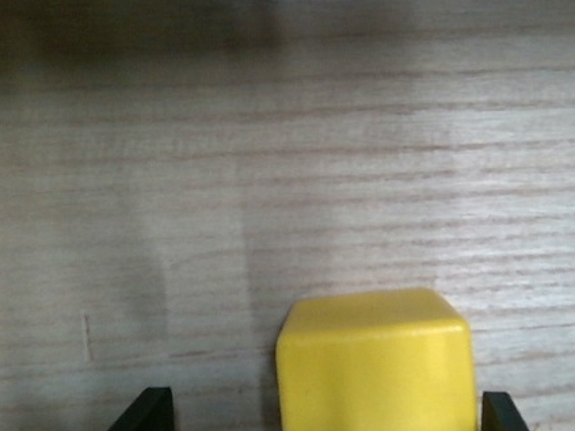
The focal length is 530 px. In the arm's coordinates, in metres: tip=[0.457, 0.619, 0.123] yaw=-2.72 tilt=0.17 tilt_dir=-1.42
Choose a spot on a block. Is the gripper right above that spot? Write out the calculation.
Block: at (377, 370)
Going straight down, the gripper lands at: (332, 404)
Error right in the picture ≈ 0.012 m
Error up in the picture ≈ 0.019 m
Picture right, in the arm's axes = (cos(yaw), sin(yaw)) = (cos(-2.72), sin(-2.72)) = (-0.912, -0.409)
Picture up, in the arm's axes = (-sin(yaw), cos(yaw)) = (0.409, -0.912)
Move = error right × picture right + error up × picture up = 0.012 × (-0.912, -0.409) + 0.019 × (0.409, -0.912) = (-0.003, -0.022) m
Goal = tip + move = (0.457, 0.619) + (-0.003, -0.022) = (0.454, 0.597) m
Distance to move = √((-0.003)² + (-0.022)²) = 0.022 m
Lined up (within 0.02 m)? 0.022 ≥ 0.02, so no
